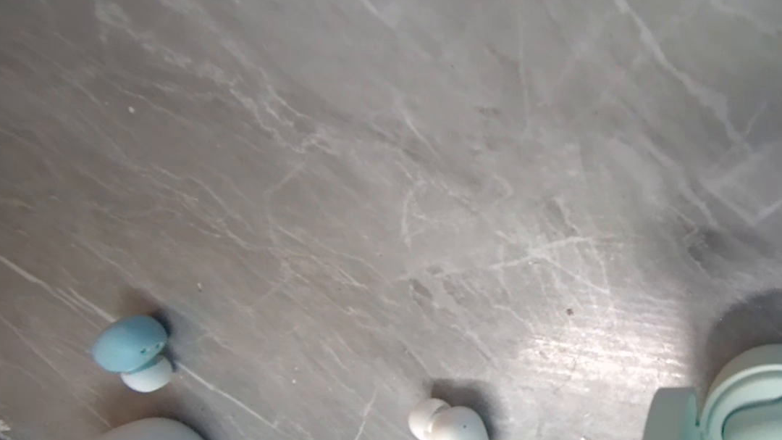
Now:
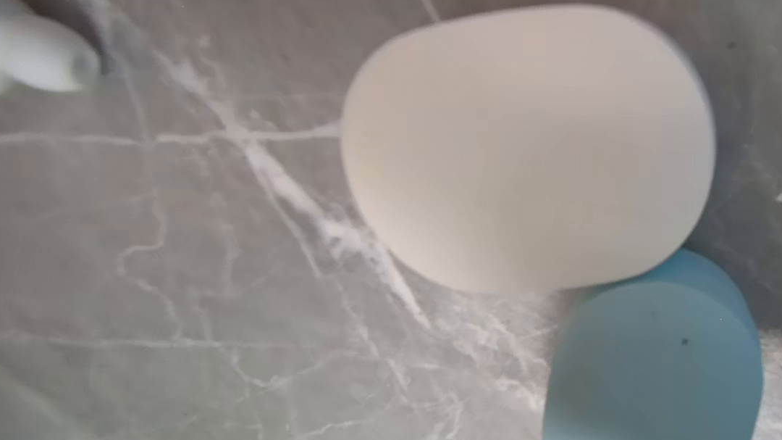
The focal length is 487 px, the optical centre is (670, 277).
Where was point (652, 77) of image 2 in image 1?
out of view
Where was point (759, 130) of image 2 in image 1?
out of view
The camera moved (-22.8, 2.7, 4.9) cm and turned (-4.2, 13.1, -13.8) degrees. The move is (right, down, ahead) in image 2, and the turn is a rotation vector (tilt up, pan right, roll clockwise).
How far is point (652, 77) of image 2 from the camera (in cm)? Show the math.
Same point in image 1: out of view, so can't triangulate
Depth ~ 7.0 cm
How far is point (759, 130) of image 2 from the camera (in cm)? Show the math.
Same point in image 1: out of view, so can't triangulate
Depth ~ 9.5 cm
